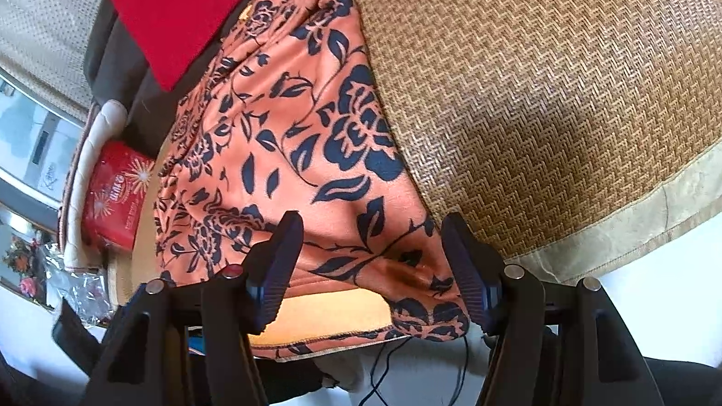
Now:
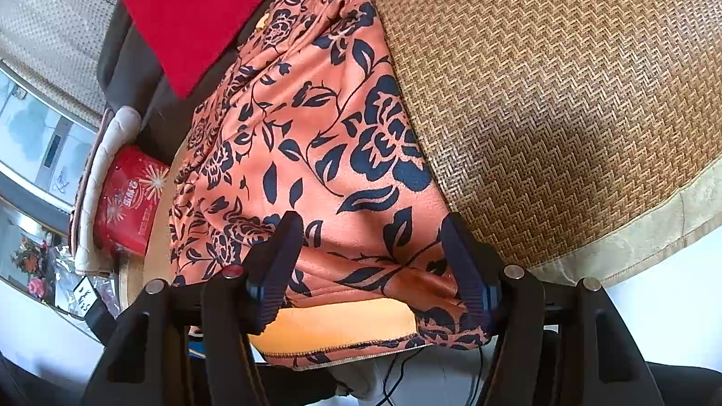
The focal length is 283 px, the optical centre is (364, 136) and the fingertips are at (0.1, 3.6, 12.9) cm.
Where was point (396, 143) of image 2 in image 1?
[368, 133]
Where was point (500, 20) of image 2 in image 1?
[476, 10]
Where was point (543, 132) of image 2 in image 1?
[518, 121]
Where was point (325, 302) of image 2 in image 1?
[304, 293]
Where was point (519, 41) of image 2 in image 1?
[495, 30]
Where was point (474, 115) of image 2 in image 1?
[447, 105]
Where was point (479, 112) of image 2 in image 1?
[452, 101]
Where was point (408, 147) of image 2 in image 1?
[380, 136]
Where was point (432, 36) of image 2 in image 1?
[407, 26]
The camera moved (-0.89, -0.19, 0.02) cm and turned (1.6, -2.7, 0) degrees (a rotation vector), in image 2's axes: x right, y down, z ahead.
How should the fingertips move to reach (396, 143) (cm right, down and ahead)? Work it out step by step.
Match in image 1: (368, 133)
Lens distortion: small
With the camera's turn undone = (368, 133) rotated by (-1.6, 2.7, 0) degrees = (381, 141)
Parallax in x = 381 − 396 = -15 px
Pixels from centre = 381 − 364 = 17 px
Depth = (focal length × move right − pixels from centre × move ahead) ÷ parallax = (283 × (-0.89) − 17 × 0.02) ÷ (-15) = (-251.87 − 0.34) ÷ (-15) = -252.21 ÷ (-15) = 16.8 cm
Right of the camera = (x − centre x) × depth ÷ focal length = (396 − 364) × 16.8 ÷ 283 = 1.9 cm
Down from the camera = (y − centre y) × depth ÷ focal length = (143 − 136) × 16.8 ÷ 283 = 0.4 cm
From the fingertips = (right, down, depth) − fingertips = (1.9, 0.4, 16.8) − (0.1, 3.6, 12.9) = (1.8, -3.2, 3.9) cm
Between the fingers? no
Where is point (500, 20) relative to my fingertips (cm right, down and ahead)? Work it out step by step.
Match in image 1: (476, 10)
Lens distortion: too large to triangulate
Estimated depth ≈ 16.2 cm
Right of the camera ≈ 9.1 cm
Down from the camera ≈ -7.7 cm
From the fingertips = (right, down, depth) − fingertips = (9.1, -7.7, 16.2) − (0.1, 3.6, 12.9) = (9.0, -11.3, 3.3) cm
Between the fingers? no
